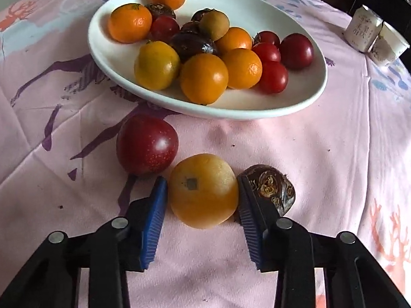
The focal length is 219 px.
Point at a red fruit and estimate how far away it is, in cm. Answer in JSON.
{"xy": [147, 149], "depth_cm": 11.9}
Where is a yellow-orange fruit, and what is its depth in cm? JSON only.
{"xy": [203, 190], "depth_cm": 10.9}
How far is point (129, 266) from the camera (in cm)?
6.5
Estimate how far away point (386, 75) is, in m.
0.309
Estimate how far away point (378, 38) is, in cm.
31.1
